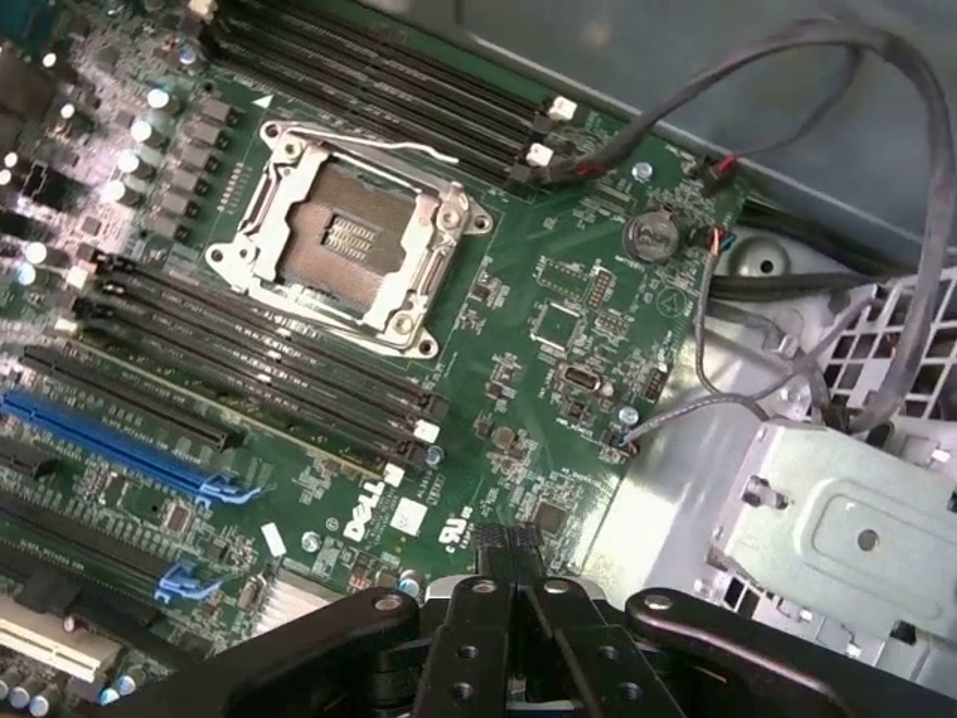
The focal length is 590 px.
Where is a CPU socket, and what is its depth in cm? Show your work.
Location: (350, 232)
Edges: (255, 195), (443, 276)
Apparent size = sqrt((443 - 255)**2 + (276 - 195)**2) = 205 px
Real size ~ 8.3 cm
Distance from the camera = focal length * real size / apparent size = 590 * 8.3 / 205 = 23.9 cm
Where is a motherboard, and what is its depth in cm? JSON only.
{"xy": [314, 344], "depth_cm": 23.9}
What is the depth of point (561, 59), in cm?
22.5
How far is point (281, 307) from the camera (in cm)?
24.1
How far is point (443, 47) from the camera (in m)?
0.242
